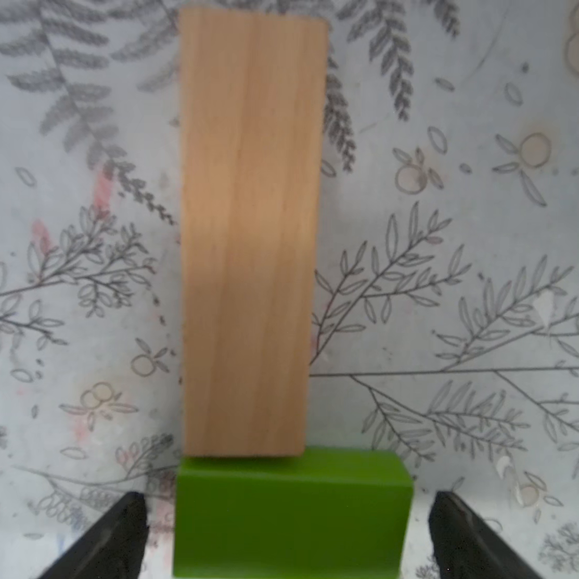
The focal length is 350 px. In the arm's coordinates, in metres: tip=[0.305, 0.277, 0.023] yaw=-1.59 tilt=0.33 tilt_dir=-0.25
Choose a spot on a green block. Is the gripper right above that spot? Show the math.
Green block: pixel (309, 516)
Where the gripper would land: (291, 511)
Error right in the picture ≈ 0.005 m
Error up in the picture ≈ 0.003 m
Picture right, in the arm's axes = (cos(yaw), sin(yaw)) = (cos(-1.59), sin(-1.59)) = (-0.019, -1.000)
Picture up, in the arm's axes = (-sin(yaw), cos(yaw)) = (1.000, -0.019)
Move = error right × picture right + error up × picture up = 0.005 × (-0.019, -1.000) + 0.003 × (1.000, -0.019) = (0.003, -0.005) m
Target = tip + move = (0.305, 0.277) + (0.003, -0.005) = (0.308, 0.272) m
Distance to move = √(0.003² + (-0.005)²) = 0.006 m
Lined up (within 0.02 m)? 0.006 < 0.02, so yes
